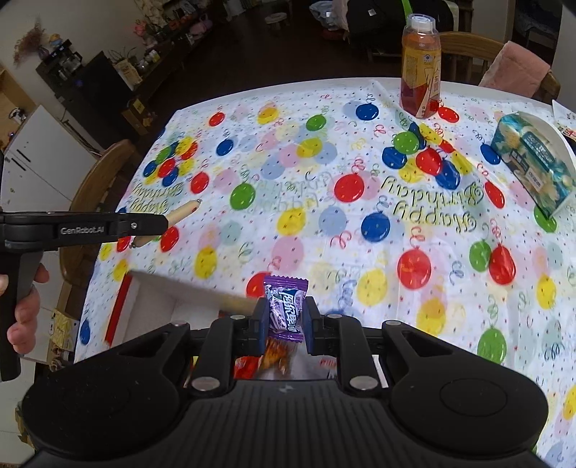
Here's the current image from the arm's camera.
Is the purple wrapped candy seen at (x=284, y=310) less than 30 centimetres away from where the picture was taken? Write 1 for yes and 0 for no. 1
Depth to the orange drink bottle seen at (x=420, y=68), please. Give it in cm. Round it. 31 centimetres
How far is the white cardboard box seen at (x=151, y=310) from me, looking through this camera? Give it in cm. Round it. 32 centimetres
